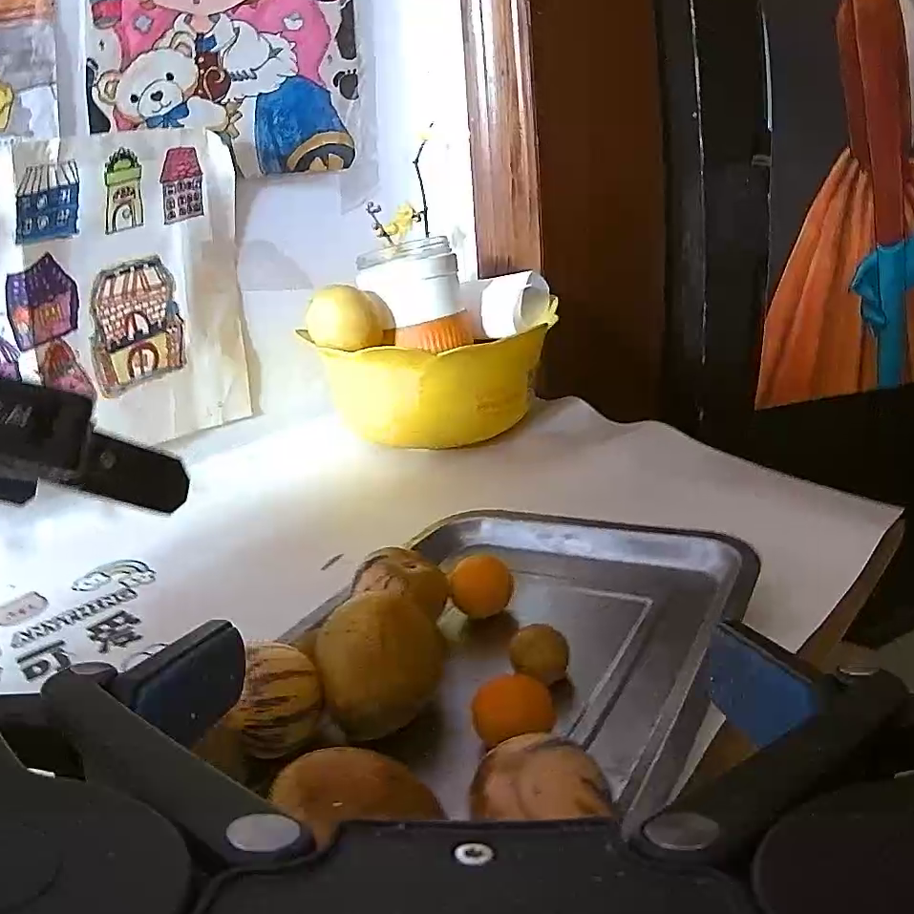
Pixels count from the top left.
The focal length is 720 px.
Q1. will need to grip the round yellow fruit at (341, 315), how wide is it
[cm] Round it.
A1. 6

Q2. How far away from the viewer does the metal tray sit? [cm] Round it.
A2. 35

